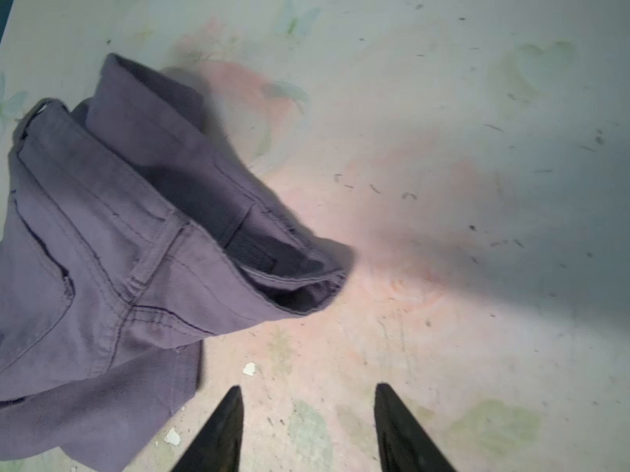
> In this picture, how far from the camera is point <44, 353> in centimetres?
~18.7 centimeters
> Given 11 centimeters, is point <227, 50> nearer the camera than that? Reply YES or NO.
NO
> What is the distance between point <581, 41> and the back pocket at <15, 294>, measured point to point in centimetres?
~44.8 centimeters
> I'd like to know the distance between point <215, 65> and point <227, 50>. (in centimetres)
~1.8 centimeters
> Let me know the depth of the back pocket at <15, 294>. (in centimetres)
~20.5 centimeters
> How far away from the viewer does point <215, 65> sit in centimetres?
~26.3 centimeters
